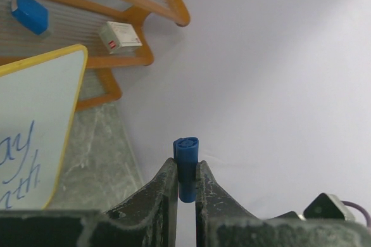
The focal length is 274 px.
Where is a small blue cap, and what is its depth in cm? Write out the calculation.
Pixel: (186, 148)
Edges: (185, 137), (185, 202)
Apparent size = 202 - 137 = 65 px
Physical size ≈ 3.4 cm
Distance from the camera = focal length × physical size / apparent size = 274 × 3.4 / 65 = 14.3 cm
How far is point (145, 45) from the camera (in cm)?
71.0
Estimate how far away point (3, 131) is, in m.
0.245
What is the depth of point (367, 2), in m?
0.643
